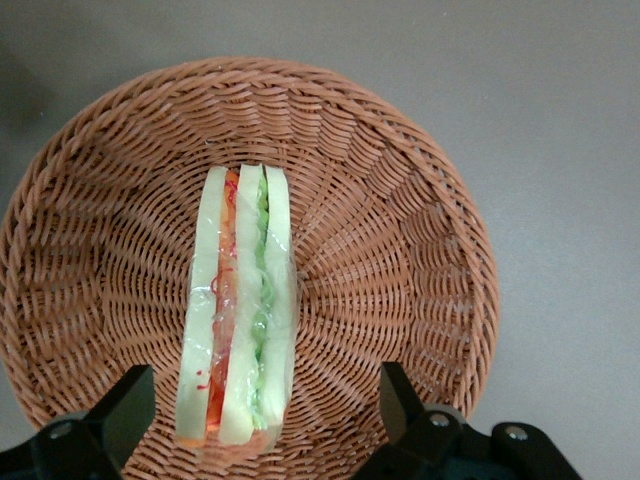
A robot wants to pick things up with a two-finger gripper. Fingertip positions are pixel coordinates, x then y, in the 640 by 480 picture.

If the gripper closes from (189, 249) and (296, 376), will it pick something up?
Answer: No

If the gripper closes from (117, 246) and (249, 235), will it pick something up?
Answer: No

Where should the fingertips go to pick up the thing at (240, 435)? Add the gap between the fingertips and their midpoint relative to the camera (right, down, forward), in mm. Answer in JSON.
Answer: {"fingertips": [[173, 313], [314, 314]], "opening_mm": 72, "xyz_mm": [-40, 35, 196]}

